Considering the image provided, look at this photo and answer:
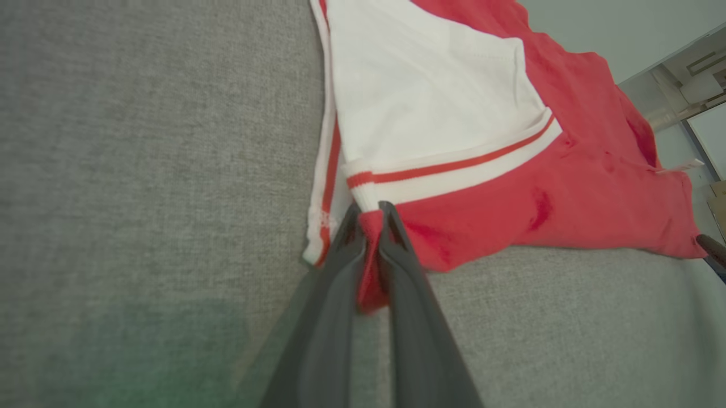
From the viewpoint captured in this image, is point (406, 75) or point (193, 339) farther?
point (406, 75)

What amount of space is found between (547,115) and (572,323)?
0.121 metres

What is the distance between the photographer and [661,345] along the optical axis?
7.73 inches

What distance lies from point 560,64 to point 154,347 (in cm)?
33.2

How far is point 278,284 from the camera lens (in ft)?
0.275

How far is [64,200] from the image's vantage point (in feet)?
0.219

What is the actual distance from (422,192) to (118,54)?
0.376ft

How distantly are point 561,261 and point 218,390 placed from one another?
0.570 feet

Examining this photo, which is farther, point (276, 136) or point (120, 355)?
point (276, 136)

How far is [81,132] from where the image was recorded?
73mm

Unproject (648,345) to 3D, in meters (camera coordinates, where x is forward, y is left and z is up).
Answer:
(0.184, -0.202, -0.107)

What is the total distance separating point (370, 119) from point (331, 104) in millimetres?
17

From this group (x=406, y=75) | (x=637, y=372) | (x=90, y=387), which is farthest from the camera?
(x=637, y=372)

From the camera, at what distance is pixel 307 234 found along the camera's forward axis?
92 millimetres

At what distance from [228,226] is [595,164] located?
0.786ft

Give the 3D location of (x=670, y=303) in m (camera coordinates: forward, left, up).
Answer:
(0.223, -0.265, -0.093)

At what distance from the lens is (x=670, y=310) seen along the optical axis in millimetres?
221

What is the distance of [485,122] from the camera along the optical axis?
0.147 meters

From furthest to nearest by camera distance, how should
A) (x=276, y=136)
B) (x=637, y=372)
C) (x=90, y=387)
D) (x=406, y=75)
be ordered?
(x=637, y=372), (x=406, y=75), (x=276, y=136), (x=90, y=387)

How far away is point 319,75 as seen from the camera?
0.118m

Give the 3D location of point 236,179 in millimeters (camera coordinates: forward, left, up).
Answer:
(88, 40, 5)

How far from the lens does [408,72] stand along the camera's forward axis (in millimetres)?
138

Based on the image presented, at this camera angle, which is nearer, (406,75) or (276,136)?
(276,136)
